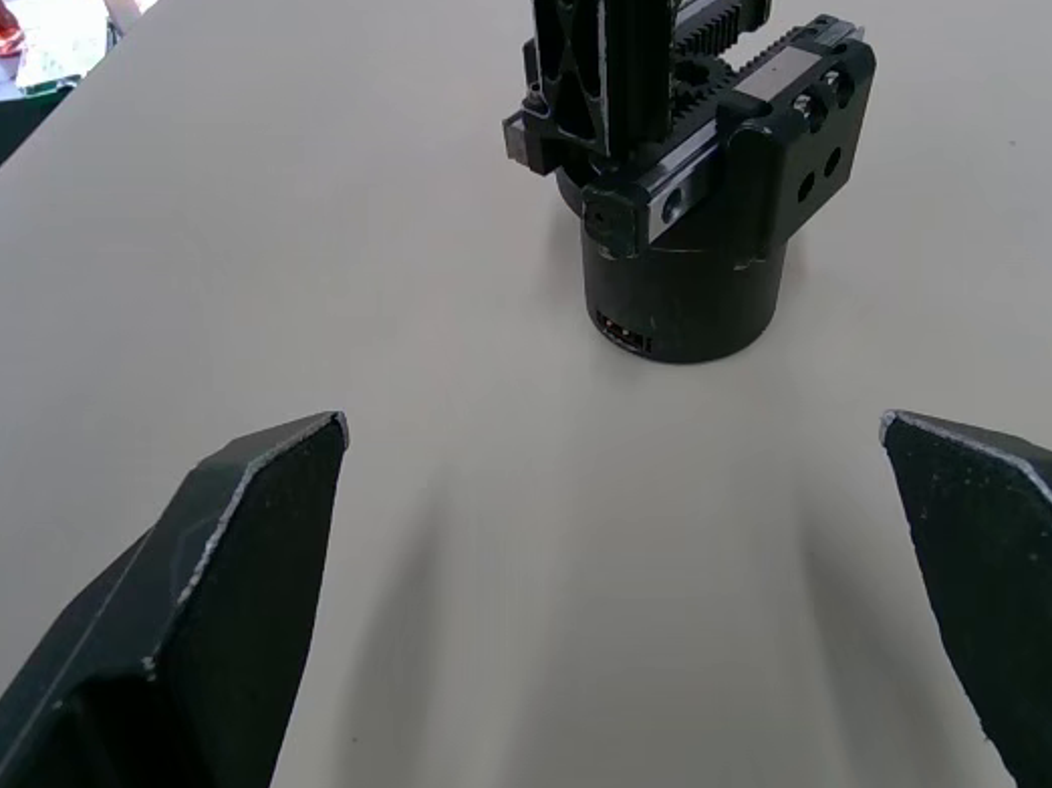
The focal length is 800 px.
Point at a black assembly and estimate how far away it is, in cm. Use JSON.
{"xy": [688, 160], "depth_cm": 13.5}
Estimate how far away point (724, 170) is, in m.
0.14
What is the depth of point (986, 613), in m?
0.08
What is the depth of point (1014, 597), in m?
0.07
